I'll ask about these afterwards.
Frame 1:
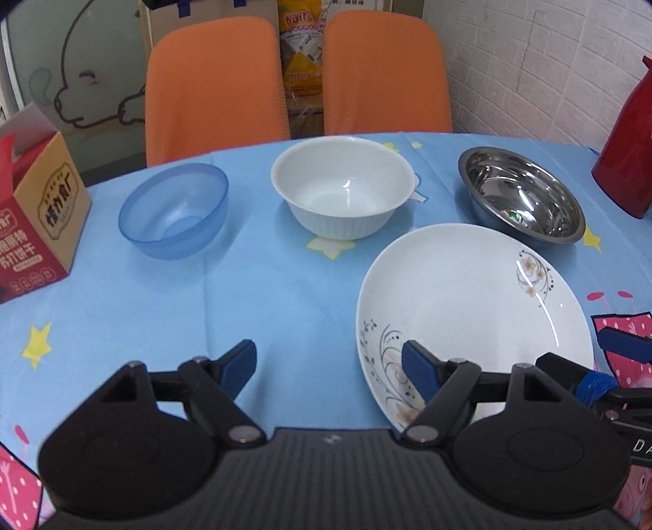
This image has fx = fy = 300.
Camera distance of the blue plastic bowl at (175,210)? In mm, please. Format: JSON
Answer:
{"result_mm": 265}
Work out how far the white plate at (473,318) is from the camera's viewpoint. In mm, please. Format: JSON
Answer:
{"result_mm": 208}
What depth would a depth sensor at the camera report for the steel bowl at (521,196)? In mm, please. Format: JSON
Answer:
{"result_mm": 278}
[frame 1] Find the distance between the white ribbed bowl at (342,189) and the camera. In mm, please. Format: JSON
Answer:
{"result_mm": 288}
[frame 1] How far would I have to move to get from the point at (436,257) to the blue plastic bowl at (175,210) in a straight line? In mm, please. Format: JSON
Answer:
{"result_mm": 243}
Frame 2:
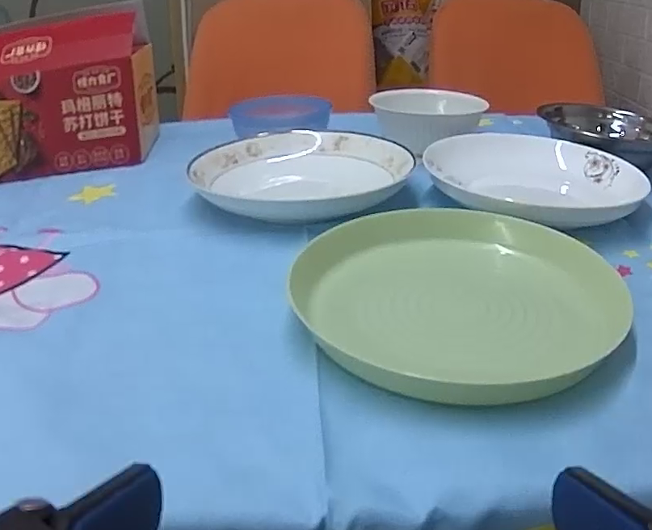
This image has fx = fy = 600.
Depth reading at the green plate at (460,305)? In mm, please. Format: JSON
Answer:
{"result_mm": 320}
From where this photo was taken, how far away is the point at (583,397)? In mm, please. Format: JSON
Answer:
{"result_mm": 248}
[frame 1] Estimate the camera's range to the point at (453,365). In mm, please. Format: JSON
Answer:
{"result_mm": 104}
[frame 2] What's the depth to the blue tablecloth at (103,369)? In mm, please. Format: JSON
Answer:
{"result_mm": 277}
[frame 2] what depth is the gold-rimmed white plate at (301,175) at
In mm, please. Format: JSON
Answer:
{"result_mm": 504}
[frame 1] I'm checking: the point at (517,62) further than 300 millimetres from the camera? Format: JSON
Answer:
{"result": true}
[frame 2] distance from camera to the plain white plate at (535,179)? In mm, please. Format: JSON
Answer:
{"result_mm": 497}
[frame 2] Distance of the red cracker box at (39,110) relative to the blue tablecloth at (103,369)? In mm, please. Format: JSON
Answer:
{"result_mm": 375}
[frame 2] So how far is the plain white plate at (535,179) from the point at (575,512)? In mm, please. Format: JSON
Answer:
{"result_mm": 420}
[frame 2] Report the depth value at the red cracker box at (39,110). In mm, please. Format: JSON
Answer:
{"result_mm": 536}
